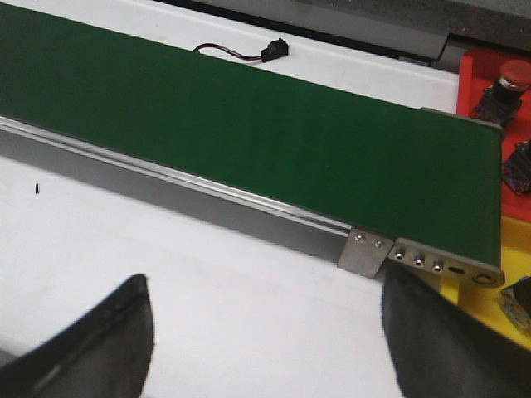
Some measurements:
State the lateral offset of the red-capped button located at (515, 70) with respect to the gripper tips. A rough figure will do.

right by 0.25 m

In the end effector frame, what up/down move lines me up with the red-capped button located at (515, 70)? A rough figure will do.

up by 0.04 m

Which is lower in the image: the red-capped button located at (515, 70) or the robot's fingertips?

the robot's fingertips

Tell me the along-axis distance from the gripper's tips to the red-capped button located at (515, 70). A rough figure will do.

0.34 m

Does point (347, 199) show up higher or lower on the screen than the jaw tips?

higher

